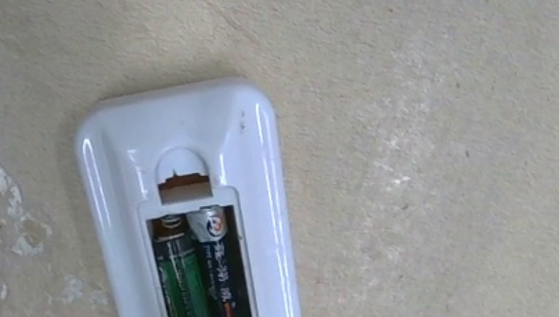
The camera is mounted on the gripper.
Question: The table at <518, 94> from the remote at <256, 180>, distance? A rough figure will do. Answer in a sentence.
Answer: The actual distance between the table at <518, 94> and the remote at <256, 180> is close to 0.08 m.

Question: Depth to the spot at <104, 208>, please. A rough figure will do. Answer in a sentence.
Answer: Along the camera's viewing axis, the spot at <104, 208> is 0.14 m out.

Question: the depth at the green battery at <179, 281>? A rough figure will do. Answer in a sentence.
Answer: The camera's distance to the green battery at <179, 281> comes out to 0.15 m.

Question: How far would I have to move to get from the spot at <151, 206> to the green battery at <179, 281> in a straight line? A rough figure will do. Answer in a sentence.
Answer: The distance of the spot at <151, 206> from the green battery at <179, 281> is about 0.02 m.

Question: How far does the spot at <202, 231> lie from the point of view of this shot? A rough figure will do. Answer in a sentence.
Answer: Along the camera's viewing axis, the spot at <202, 231> is 0.15 m out.

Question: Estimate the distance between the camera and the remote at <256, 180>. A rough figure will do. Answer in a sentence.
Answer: Seen from the camera, the remote at <256, 180> lies at a depth of 0.15 m.

